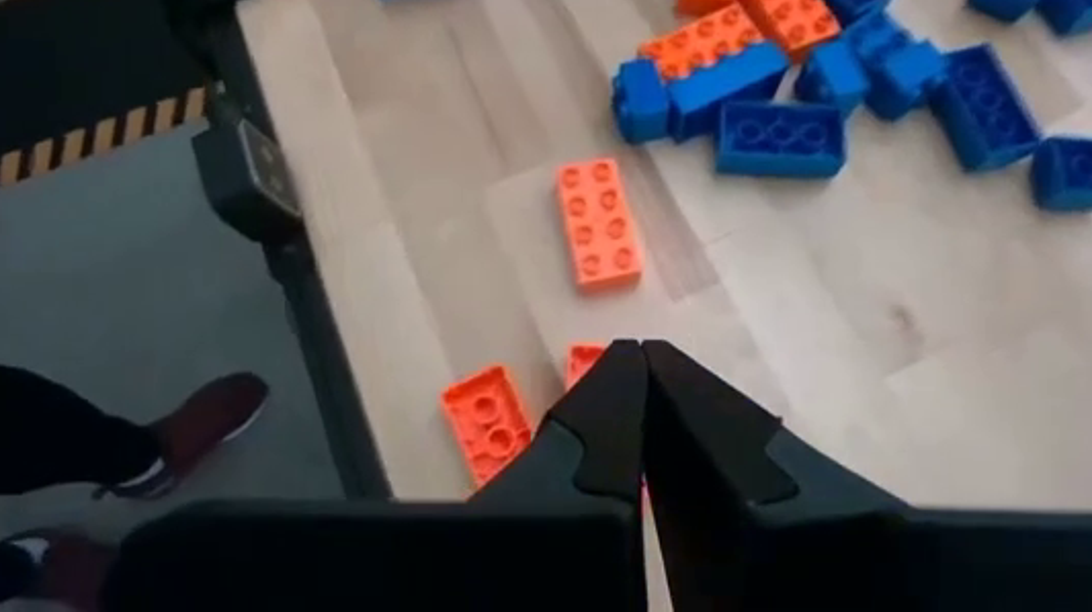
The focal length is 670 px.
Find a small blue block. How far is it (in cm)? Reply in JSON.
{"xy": [1078, 181], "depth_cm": 33.1}
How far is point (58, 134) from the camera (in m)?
1.32
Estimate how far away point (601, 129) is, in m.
0.37
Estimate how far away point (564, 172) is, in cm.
33.5
